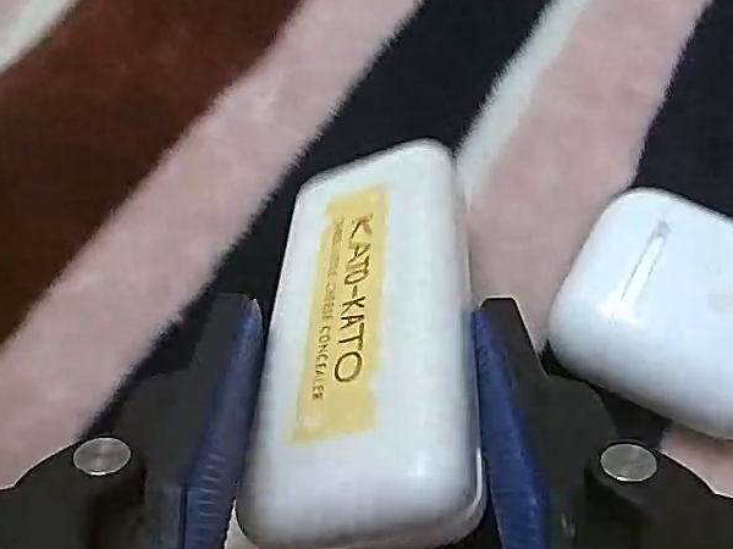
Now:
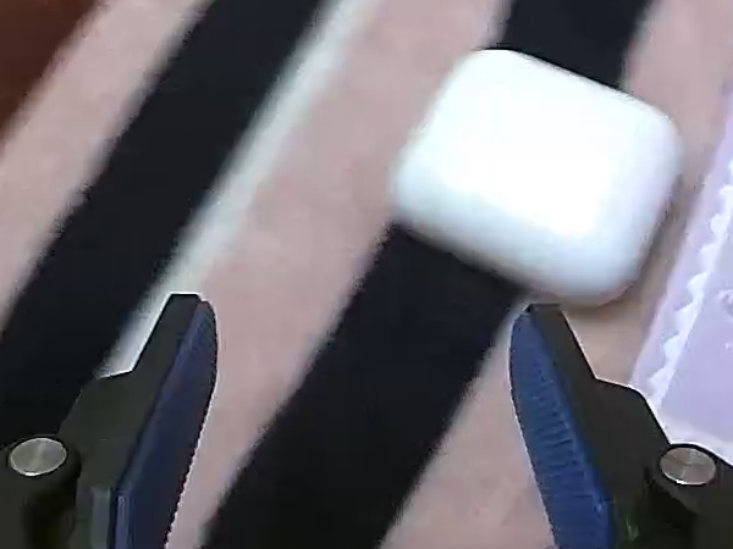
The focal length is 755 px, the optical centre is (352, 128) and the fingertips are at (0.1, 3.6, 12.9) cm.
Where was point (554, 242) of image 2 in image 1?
[711, 377]
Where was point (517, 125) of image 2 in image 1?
[672, 262]
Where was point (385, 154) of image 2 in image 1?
[539, 288]
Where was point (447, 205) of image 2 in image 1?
[608, 340]
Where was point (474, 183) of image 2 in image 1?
[634, 319]
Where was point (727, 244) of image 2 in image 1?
out of view
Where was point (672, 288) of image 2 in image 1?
out of view
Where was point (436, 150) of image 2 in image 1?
[595, 286]
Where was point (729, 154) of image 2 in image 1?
out of view
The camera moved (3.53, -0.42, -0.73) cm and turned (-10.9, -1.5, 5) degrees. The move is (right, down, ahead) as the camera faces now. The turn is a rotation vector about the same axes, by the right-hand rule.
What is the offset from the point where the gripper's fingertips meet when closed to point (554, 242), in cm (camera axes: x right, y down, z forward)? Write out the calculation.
In image 1: (711, 377)
Lens distortion: too large to triangulate
Depth by eye ≈ 13.0 cm
Right of the camera = (x - centre x) * depth / focal length = (554 - 352) * 13.0 / 755 = 3.5 cm
Down from the camera = (y - centre y) * depth / focal length = (242 - 128) * 13.0 / 755 = 2.0 cm
From the fingertips = (right, down, depth) - fingertips = (3.5, 2.0, 13.0) - (0.1, 3.6, 12.9) = (3.4, -1.6, 0.1) cm
Would the fingertips close on that exact spot? maybe
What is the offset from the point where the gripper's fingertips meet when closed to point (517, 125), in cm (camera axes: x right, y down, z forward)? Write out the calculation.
In image 1: (672, 262)
Lens distortion: too large to triangulate
Depth by eye ≈ 13.9 cm
Right of the camera = (x - centre x) * depth / focal length = (517 - 352) * 13.9 / 755 = 3.0 cm
Down from the camera = (y - centre y) * depth / focal length = (125 - 128) * 13.9 / 755 = -0.1 cm
From the fingertips = (right, down, depth) - fingertips = (3.0, -0.1, 13.9) - (0.1, 3.6, 12.9) = (2.9, -3.7, 1.0) cm
Would the fingertips close on that exact spot? no
